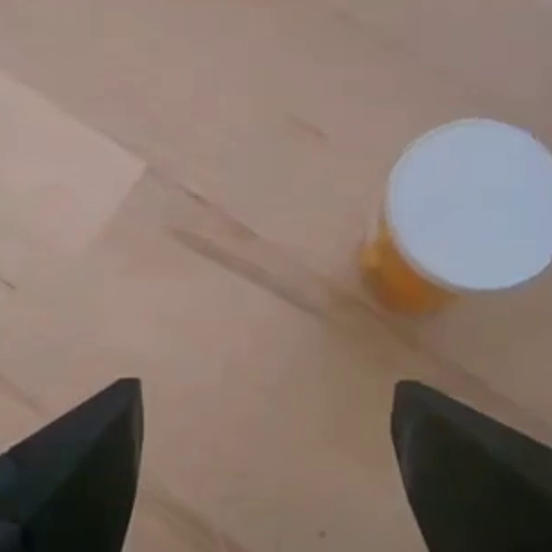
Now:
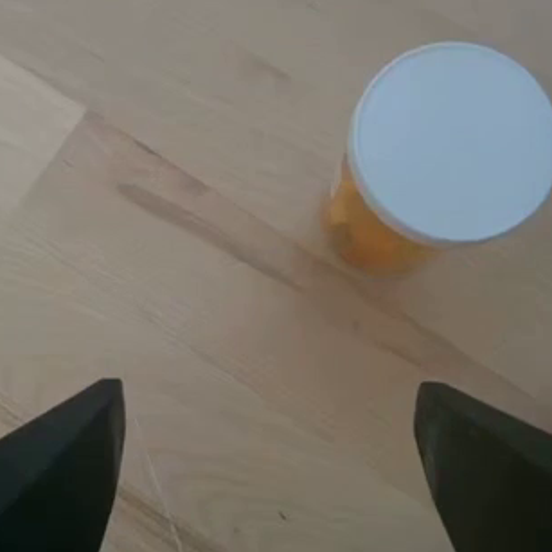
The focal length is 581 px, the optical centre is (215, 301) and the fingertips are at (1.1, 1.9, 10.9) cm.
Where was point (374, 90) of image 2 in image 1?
[408, 162]
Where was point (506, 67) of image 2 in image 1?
[523, 143]
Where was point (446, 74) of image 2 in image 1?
[471, 149]
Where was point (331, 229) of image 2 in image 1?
[366, 272]
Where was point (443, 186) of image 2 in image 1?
[466, 241]
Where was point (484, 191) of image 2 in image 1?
[503, 246]
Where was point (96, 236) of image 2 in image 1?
[153, 276]
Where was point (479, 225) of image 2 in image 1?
[498, 274]
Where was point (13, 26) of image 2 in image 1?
[84, 92]
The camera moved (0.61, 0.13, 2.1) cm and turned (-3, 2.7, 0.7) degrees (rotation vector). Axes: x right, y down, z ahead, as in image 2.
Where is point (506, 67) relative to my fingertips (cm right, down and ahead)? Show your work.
Same point in image 1: (523, 143)
Lens distortion: small
Without the rotation = (523, 143) rotated by (3, -2.7, -0.7) degrees = (491, 110)
Disparity in y = 110 - 67 = 43 px
Pixels from centre = 110 - 301 = -191 px
Depth = (focal length * move down - pixels from centre * move ahead) / disparity = (581 * 0.13 - (-191) * 2.1) / 43 = (75.53 - (-401.1)) / 43 = 476.63 / 43 = 11.1 cm
Right of the camera = (x - centre x) * depth / focal length = (506 - 215) * 11.1 / 581 = 5.6 cm
Down from the camera = (y - centre y) * depth / focal length = (67 - 301) * 11.1 / 581 = -4.5 cm
Offset = (right, down, depth) - fingertips = (5.6, -4.5, 11.1) - (1.1, 1.9, 10.9) = (4.5, -6.4, 0.2) cm
Is that point where the fingertips would close? no
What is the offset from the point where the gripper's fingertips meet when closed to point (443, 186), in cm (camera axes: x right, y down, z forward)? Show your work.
Same point in image 1: (466, 241)
Lens distortion: small
Without the rotation = (466, 241) rotated by (3, -2.7, -0.7) degrees = (435, 209)
Disparity in y = 209 - 186 = 23 px
Pixels from centre = 209 - 301 = -92 px
Depth = (focal length * move down - pixels from centre * move ahead) / disparity = (581 * 0.13 - (-92) * 2.1) / 23 = (75.53 - (-193.2)) / 23 = 268.73 / 23 = 11.7 cm
Right of the camera = (x - centre x) * depth / focal length = (443 - 215) * 11.7 / 581 = 4.6 cm
Down from the camera = (y - centre y) * depth / focal length = (186 - 301) * 11.7 / 581 = -2.3 cm
Offset = (right, down, depth) - fingertips = (4.6, -2.3, 11.7) - (1.1, 1.9, 10.9) = (3.5, -4.2, 0.8) cm
Is that point where the fingertips would close? no
